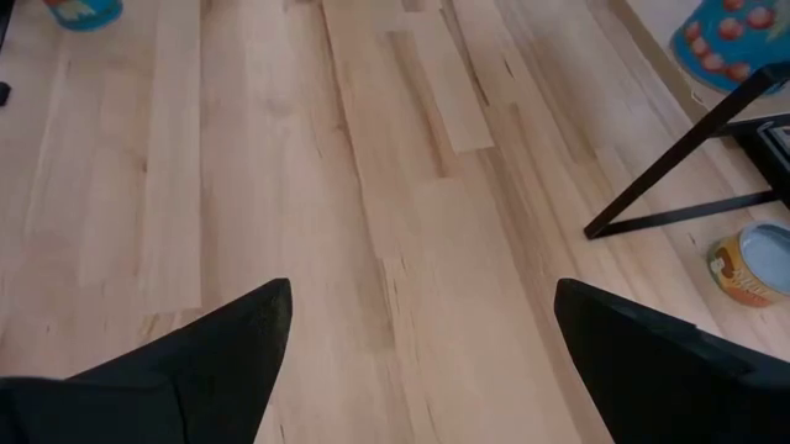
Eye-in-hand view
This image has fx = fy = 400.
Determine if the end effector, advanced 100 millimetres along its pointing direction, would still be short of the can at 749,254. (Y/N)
Y

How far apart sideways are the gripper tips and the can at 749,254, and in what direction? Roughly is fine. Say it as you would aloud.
right: two hundred seventy-five millimetres

